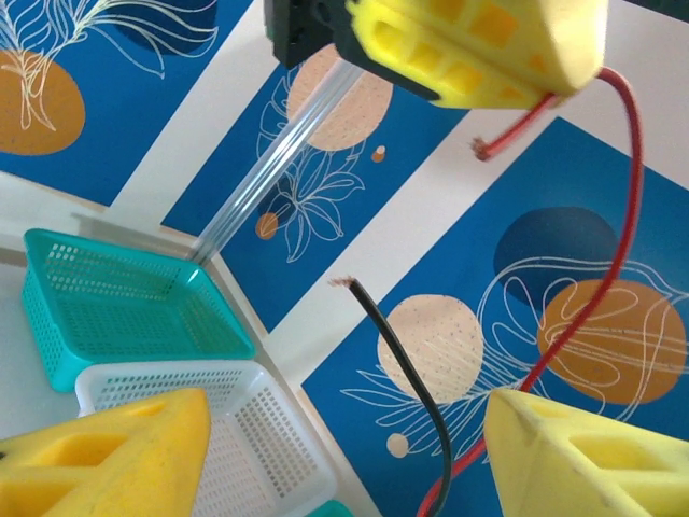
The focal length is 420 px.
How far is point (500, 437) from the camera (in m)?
0.086
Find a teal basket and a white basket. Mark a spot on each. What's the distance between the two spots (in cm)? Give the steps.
Teal basket: pixel (103, 302), depth ≈ 75.9 cm
White basket: pixel (266, 469), depth ≈ 70.0 cm
Difference across the image ≈ 40.8 cm
Depth difference = 75.9 - 70.0 = 5.9 cm
Distance = √(difference across the image² + depth difference²) = √(40.8² + 5.9²) = 41.2 cm
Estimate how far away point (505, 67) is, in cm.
10.6
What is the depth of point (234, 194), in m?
0.920
